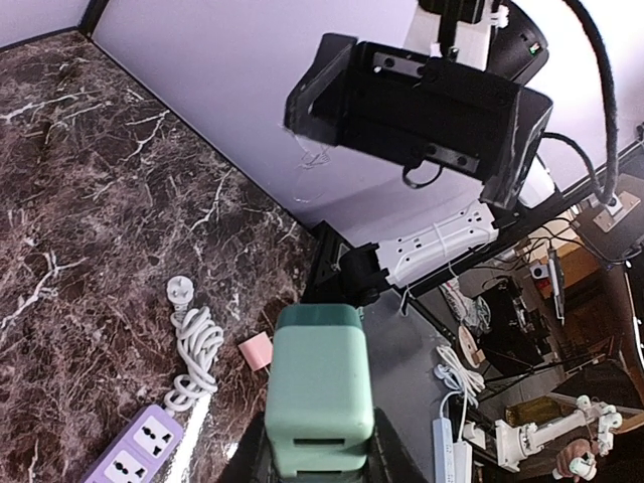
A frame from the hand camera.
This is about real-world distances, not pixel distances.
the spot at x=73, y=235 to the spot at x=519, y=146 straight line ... 45cm
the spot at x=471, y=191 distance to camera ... 68cm
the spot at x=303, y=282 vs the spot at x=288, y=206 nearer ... the spot at x=303, y=282
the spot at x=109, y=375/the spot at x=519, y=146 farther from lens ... the spot at x=109, y=375
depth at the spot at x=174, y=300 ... 39cm
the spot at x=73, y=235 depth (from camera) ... 36cm
